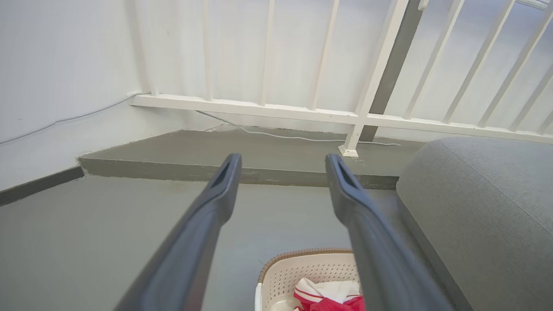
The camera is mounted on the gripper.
How far from the camera would you say the spot at pixel (419, 63) is? I need it in metres.
Answer: 0.945
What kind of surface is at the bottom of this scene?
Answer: It is a smooth, plain grey floor.
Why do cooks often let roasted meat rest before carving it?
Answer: Resting helps the meat hold on to its juices when it is cut.
So how far away from us is the basket at (298, 270) in this picture? I need it in metres.
Answer: 0.461
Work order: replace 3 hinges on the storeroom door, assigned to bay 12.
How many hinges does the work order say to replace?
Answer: 3 hinges
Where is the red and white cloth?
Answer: In the basket
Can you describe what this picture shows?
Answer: Two dark gripper fingers reach out over a grey floor toward a light basket holding red and white cloth, with a white railing along a raised ledge behind and a rounded grey piece of furniture on the right.
